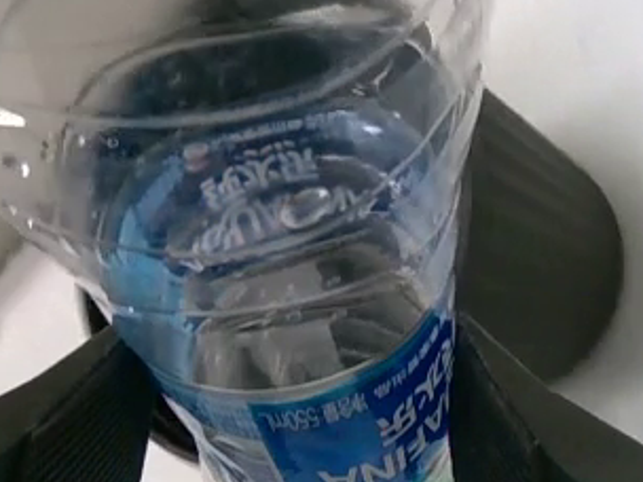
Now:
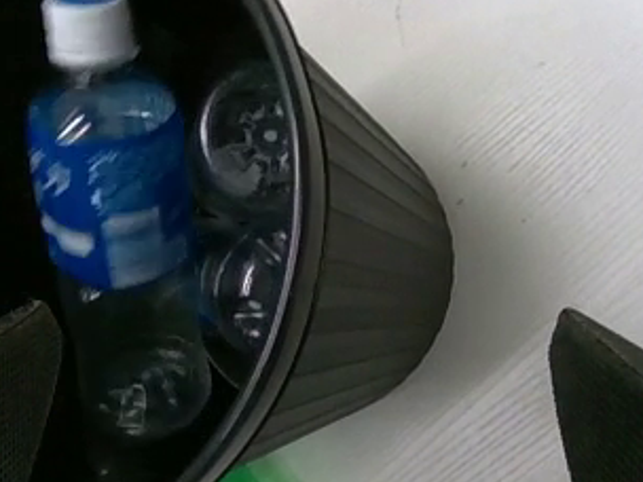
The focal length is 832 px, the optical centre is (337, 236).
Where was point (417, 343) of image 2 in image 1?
[581, 336]
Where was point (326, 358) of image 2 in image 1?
[483, 335]
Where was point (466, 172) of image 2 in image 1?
[638, 186]
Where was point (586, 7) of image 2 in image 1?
out of view
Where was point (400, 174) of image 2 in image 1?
[566, 189]
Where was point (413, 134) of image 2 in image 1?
[592, 151]
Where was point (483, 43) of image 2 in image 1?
out of view
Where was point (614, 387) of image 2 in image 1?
on the gripper
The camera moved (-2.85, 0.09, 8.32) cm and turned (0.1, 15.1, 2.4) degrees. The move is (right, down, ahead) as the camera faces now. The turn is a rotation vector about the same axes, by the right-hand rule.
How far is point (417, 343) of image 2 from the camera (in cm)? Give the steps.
Match in image 1: (581, 336)
Lens distortion: small
Without the rotation = (581, 336) rotated by (-0.1, -15.1, -2.4) degrees = (359, 328)
Shift in x = 359 − 417 = -58 px
Pixels from centre = 359 − 337 = 22 px
Depth = (focal length × move right − pixels from centre × move ahead) ÷ shift = (832 × (-2.85) − 22 × 8.32) ÷ (-58) = (-2371.2 − 183.04) ÷ (-58) = -2554.24 ÷ (-58) = 44.0 cm
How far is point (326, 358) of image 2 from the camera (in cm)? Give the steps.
Match in image 1: (483, 335)
Lens distortion: small
Without the rotation = (483, 335) rotated by (-0.1, -15.1, -2.4) degrees = (266, 334)
Shift in x = 266 − 326 = -60 px
Pixels from centre = 266 − 337 = -71 px
Depth = (focal length × move right − pixels from centre × move ahead) ÷ shift = (832 × (-2.85) − (-71) × 8.32) ÷ (-60) = (-2371.2 − (-590.72)) ÷ (-60) = -1780.48 ÷ (-60) = 29.7 cm
